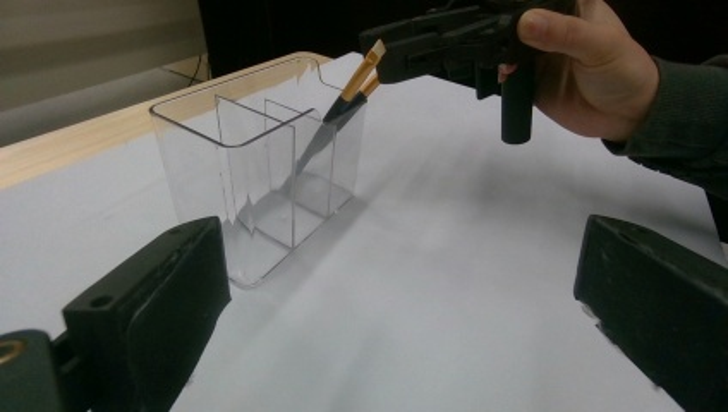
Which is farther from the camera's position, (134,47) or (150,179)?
(134,47)

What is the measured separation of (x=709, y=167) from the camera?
0.273 m

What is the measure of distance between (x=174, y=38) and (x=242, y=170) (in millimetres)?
1413

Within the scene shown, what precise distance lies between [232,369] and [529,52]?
245 mm

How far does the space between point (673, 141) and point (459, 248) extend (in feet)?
0.568

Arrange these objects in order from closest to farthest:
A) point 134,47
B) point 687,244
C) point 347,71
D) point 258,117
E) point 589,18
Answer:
1. point 258,117
2. point 589,18
3. point 687,244
4. point 347,71
5. point 134,47

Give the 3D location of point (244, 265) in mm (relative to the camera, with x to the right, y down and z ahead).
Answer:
(-68, 35, 214)

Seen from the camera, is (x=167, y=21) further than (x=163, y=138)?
Yes

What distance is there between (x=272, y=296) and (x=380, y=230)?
0.096m

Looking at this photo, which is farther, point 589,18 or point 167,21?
point 167,21

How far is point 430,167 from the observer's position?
14.31 inches

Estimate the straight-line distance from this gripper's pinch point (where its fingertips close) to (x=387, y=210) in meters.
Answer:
0.192

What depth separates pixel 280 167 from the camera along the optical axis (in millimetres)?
200

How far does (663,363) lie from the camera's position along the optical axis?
66 mm

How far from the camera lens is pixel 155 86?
1.647 metres

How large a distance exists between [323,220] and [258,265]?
6.9 centimetres

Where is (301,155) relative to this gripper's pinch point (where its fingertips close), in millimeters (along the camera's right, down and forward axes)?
(-46, -35, 101)

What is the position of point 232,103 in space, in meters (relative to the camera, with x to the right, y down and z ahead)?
(-0.075, -0.059, 0.214)

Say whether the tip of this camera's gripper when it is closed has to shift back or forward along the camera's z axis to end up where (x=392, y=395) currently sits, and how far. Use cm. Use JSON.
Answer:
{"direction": "forward", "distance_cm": 7.4}

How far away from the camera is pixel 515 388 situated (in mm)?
197

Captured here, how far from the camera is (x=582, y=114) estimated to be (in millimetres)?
280

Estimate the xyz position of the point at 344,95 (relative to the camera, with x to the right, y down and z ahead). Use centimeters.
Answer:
(-1.2, -7.1, 23.9)

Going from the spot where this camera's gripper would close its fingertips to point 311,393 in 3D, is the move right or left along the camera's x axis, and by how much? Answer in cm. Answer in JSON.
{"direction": "left", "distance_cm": 3.6}

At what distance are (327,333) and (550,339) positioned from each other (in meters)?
0.135

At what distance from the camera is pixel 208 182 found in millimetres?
184

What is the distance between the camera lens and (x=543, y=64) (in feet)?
0.916

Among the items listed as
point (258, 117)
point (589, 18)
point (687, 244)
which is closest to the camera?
point (258, 117)
